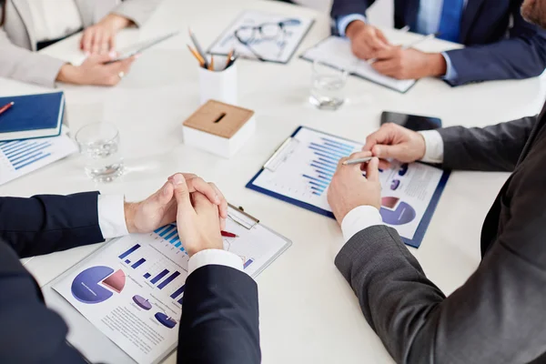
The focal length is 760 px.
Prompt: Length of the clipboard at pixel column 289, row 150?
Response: Somewhere around 0.29 meters.

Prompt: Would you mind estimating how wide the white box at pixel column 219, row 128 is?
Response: My estimate is 0.12 meters.

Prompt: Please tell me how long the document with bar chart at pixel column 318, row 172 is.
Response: Probably 0.28 meters.

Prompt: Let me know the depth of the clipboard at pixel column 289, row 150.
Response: 1.28 meters, roughly.

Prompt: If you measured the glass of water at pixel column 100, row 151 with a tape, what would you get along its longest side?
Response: It measures roughly 0.10 meters.

